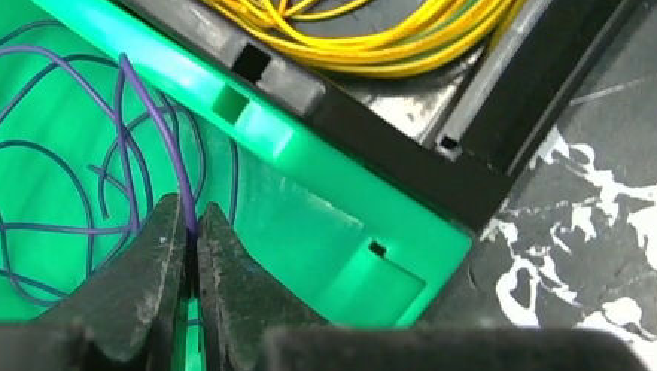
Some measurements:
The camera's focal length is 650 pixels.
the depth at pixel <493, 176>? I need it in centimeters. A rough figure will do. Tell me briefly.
The range from the camera to pixel <493, 176> is 16 cm.
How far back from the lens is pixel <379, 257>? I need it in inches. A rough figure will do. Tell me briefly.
The camera sees pixel <379, 257> at a depth of 6 in.
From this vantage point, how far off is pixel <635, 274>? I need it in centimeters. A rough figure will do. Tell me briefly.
The distance between the lens and pixel <635, 274> is 19 cm.
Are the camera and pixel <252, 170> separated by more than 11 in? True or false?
False.
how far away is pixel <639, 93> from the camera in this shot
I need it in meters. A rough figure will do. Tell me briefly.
The camera sees pixel <639, 93> at a depth of 0.19 m.
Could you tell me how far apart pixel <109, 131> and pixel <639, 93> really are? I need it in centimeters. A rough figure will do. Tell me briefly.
The direct distance between pixel <109, 131> and pixel <639, 93> works out to 16 cm.
